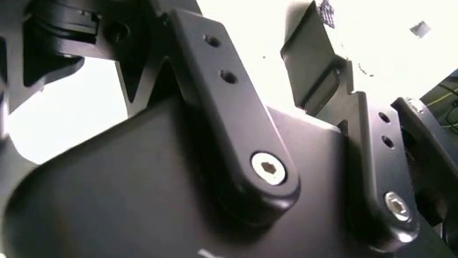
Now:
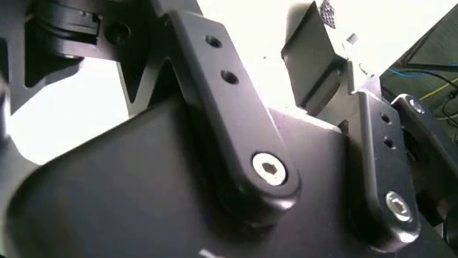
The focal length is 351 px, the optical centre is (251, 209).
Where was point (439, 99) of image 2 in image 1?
[443, 108]
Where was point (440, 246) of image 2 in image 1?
on the gripper
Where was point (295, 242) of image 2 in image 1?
moved
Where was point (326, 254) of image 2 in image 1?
on the gripper
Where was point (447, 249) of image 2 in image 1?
on the gripper
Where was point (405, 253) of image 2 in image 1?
on the gripper
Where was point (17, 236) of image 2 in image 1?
on the gripper
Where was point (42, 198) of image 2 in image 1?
on the gripper
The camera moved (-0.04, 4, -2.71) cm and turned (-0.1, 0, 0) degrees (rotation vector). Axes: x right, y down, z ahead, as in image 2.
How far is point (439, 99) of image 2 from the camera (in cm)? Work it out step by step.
In image 1: (443, 108)
Lens distortion: small
Corrected for the turn = (443, 108) rotated by (0.1, 0, 0) degrees = (443, 107)
Shift in y = 107 - 99 = 8 px, too small to triangulate
Depth by eye ~ 140.9 cm
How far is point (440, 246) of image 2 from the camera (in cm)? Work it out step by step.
In image 1: it moves with the camera, so can't triangulate
Depth by eye ~ 10.4 cm
